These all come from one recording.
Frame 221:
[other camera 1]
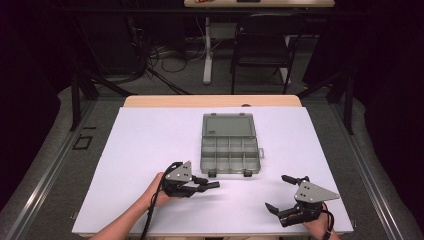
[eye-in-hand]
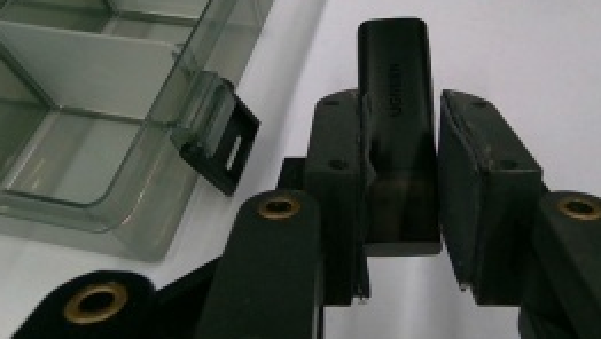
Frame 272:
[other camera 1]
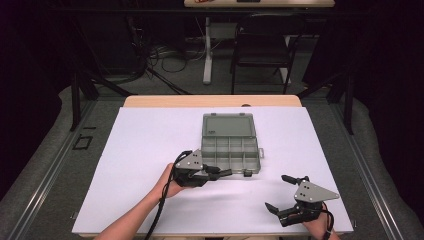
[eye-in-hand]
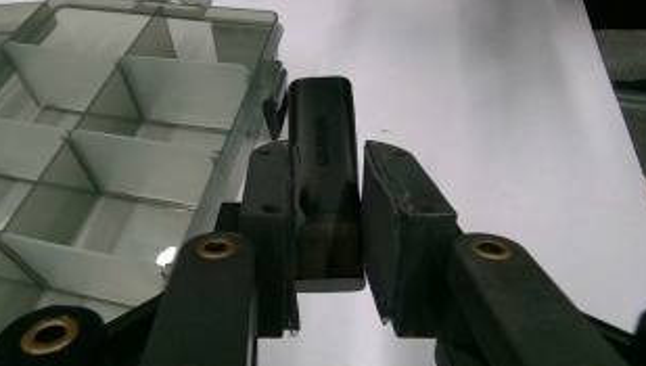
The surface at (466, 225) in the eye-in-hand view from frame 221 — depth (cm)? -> 8.1
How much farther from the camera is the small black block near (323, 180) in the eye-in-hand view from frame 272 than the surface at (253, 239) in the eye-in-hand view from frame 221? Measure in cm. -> 3.4
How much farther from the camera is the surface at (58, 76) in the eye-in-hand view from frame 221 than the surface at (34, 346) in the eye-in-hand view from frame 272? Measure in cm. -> 11.4
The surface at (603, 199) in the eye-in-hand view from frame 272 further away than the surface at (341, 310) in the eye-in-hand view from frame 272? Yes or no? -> yes
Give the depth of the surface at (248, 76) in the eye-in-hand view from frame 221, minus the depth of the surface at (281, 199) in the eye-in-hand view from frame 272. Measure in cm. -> 10.7
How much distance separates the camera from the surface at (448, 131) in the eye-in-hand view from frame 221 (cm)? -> 9.1
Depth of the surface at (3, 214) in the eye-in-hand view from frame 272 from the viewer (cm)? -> 20.0
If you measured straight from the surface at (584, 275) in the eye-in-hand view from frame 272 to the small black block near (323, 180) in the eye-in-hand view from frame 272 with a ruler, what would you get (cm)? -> 14.4
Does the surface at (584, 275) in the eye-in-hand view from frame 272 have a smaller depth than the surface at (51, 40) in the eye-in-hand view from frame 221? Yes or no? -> no
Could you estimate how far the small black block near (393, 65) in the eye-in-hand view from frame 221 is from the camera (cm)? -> 10.8
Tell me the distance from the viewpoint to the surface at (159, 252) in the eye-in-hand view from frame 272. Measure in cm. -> 19.1
